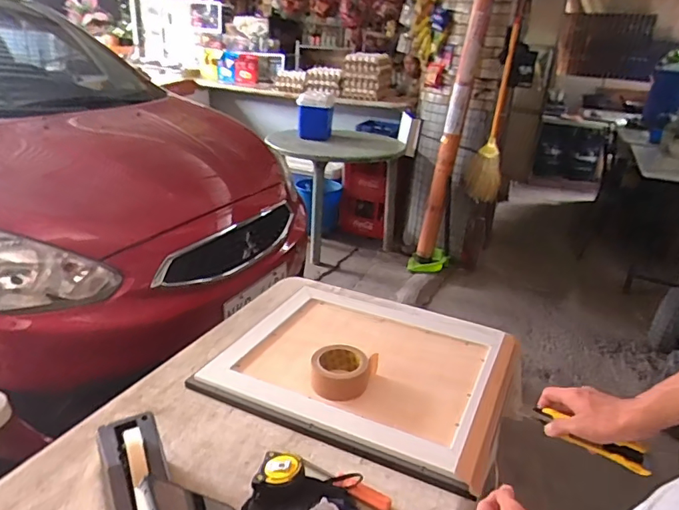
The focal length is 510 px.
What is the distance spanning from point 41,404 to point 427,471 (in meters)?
1.139

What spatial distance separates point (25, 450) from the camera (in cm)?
139.3

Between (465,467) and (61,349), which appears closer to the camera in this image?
(465,467)

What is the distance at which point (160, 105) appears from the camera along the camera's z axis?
2148mm

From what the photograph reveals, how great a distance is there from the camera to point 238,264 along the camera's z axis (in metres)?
1.730

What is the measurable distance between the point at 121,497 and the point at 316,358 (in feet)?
1.273

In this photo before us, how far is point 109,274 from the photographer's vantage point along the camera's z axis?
4.587 ft

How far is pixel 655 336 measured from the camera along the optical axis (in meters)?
2.454

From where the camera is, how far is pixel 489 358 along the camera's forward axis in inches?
40.04

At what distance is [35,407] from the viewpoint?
138.1 centimetres

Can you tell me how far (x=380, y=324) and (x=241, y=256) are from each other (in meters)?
0.772

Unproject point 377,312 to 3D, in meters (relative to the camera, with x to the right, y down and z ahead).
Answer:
(0.087, 0.133, 1.166)

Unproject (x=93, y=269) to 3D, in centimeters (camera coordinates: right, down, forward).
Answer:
(-69.7, 4.1, 143.4)

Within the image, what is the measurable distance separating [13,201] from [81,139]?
33.4 centimetres

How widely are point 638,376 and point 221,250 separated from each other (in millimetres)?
2001

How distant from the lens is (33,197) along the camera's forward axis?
165.3cm

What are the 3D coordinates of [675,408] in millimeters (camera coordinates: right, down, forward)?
(351, 160, 527)

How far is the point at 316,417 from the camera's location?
84.3cm

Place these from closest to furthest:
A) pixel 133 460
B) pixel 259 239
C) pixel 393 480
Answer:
pixel 133 460
pixel 393 480
pixel 259 239

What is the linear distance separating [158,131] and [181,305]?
2.998 feet

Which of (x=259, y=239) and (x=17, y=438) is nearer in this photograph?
(x=17, y=438)

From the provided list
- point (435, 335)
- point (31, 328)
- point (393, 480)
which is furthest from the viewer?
point (31, 328)

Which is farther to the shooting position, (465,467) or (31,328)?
(31,328)
